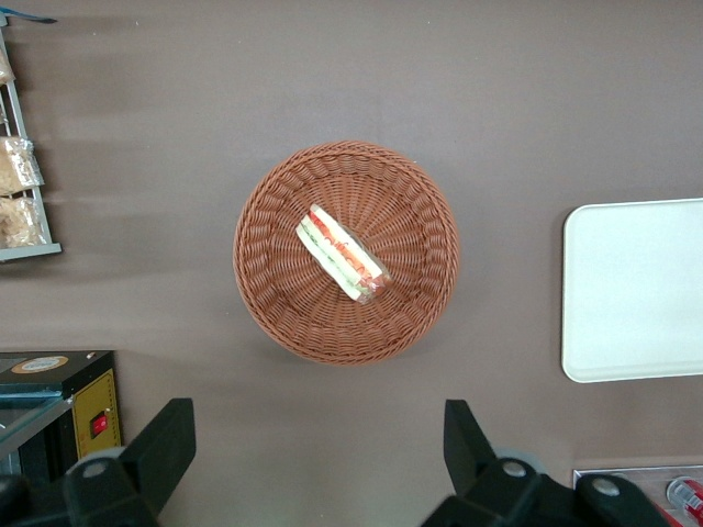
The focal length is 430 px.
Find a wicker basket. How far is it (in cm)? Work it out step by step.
Pixel: (276, 318)
Opposite edges: (233, 253), (458, 253)
Span in the image = 458 - 233 = 225 px
Actual span ≈ 29.2 cm
Distance from the camera = focal length · actual span / span in the image = 430 · 29.2 / 225 = 55.8 cm
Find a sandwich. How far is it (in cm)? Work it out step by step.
Pixel: (343, 256)
Opposite edges: (324, 269), (355, 238)
Span in the image = √((355 - 324)² + (269 - 238)²) = 44 px
Actual span ≈ 5.3 cm
Distance from the camera = focal length · actual span / span in the image = 430 · 5.3 / 44 = 51.8 cm
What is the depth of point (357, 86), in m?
0.576
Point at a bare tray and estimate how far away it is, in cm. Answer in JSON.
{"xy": [637, 292], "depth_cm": 62.4}
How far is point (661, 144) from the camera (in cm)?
59.6
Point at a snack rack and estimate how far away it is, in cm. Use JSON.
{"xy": [42, 220], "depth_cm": 56.4}
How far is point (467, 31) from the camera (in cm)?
56.9
